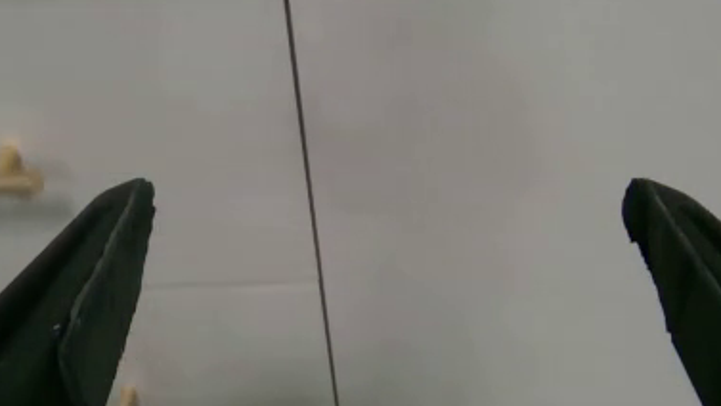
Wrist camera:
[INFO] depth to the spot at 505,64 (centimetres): 30.7
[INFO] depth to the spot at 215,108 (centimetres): 31.5
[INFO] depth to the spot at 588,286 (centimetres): 44.3
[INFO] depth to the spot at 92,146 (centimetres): 32.7
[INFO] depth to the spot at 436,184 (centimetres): 36.4
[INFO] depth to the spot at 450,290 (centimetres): 43.6
